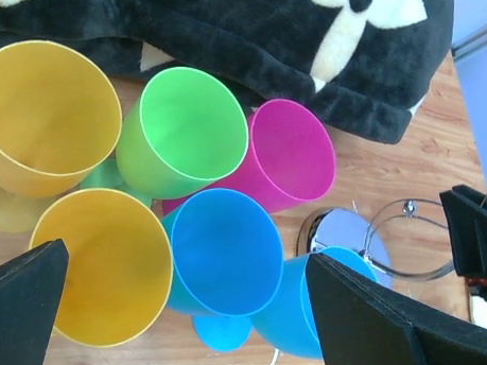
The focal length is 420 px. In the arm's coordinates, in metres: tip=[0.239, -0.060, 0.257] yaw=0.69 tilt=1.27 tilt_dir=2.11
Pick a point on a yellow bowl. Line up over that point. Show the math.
Yellow bowl: pixel (120, 272)
Spot straight below the gripper: (77, 301)
Offset right in the picture ~ 0.021 m
Offset up in the picture ~ 0.019 m
Picture right, in the arm's axes = (cos(yaw), sin(yaw)) = (cos(0.69), sin(0.69)) = (0.771, 0.637)
Picture up, in the arm's axes = (-sin(yaw), cos(yaw)) = (-0.637, 0.771)
Move = offset right * picture right + offset up * picture up = 0.021 * (0.771, 0.637) + 0.019 * (-0.637, 0.771) = (0.004, 0.028) m
New position = tip + move = (0.239, -0.060) + (0.004, 0.028) = (0.243, -0.032) m
Length of the move = sqrt(0.004**2 + 0.028**2) = 0.028 m
Lined up already (within 0.02 m)? 0.028 >= 0.02, so no
